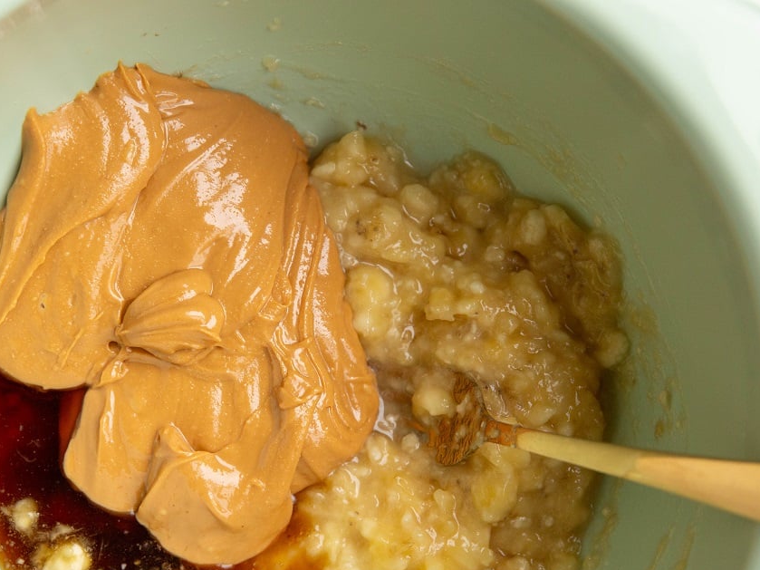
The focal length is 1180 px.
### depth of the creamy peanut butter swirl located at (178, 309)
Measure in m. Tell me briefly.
From the lens, the creamy peanut butter swirl located at (178, 309) is about 0.276 m away.

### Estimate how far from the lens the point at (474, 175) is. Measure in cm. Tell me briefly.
The distance from the camera to the point at (474, 175) is 29.3 cm.

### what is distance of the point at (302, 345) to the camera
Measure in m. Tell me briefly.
The z-distance from the camera to the point at (302, 345) is 0.288 m.

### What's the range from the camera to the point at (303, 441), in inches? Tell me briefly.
The point at (303, 441) appears at a camera distance of 11.3 in.

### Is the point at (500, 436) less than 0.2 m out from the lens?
no

